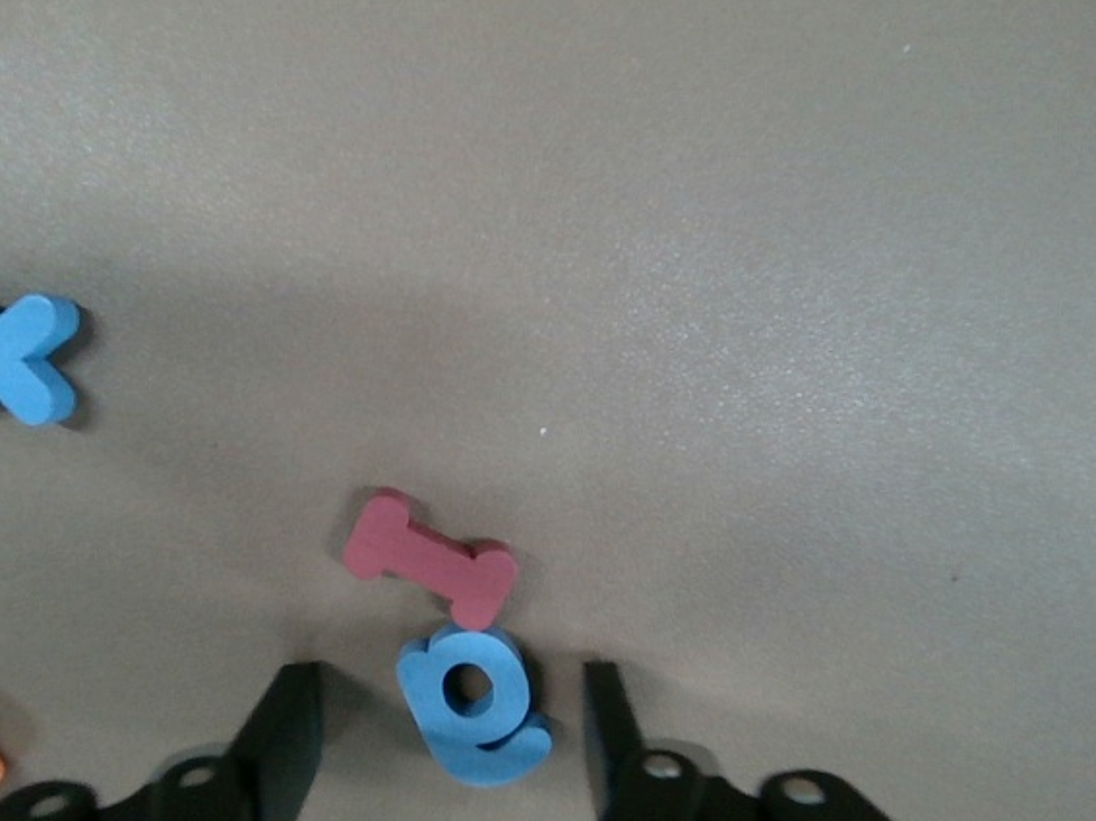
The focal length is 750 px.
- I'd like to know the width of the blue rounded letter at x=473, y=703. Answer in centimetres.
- roughly 2.4 centimetres
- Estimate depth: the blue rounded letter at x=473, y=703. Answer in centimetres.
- roughly 15.4 centimetres
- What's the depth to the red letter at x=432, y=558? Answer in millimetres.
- roughly 144 millimetres
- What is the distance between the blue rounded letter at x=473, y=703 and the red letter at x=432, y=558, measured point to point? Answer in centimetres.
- roughly 3.4 centimetres
